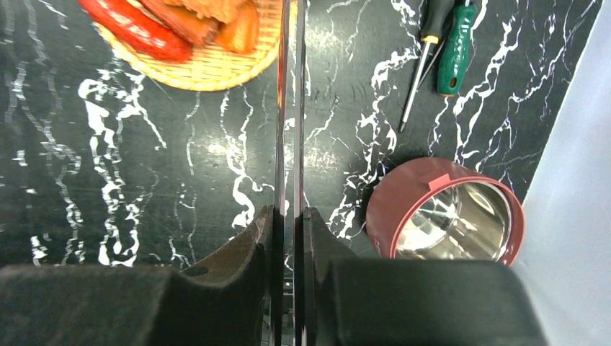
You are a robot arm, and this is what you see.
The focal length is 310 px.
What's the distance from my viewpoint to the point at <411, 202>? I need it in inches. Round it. 11 inches
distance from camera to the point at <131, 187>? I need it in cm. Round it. 33 centimetres
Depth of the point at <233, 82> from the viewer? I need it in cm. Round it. 29 centimetres
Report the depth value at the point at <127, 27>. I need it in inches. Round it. 10 inches
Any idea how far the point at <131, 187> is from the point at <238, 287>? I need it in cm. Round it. 32 centimetres
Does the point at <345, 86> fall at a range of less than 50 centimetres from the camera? Yes
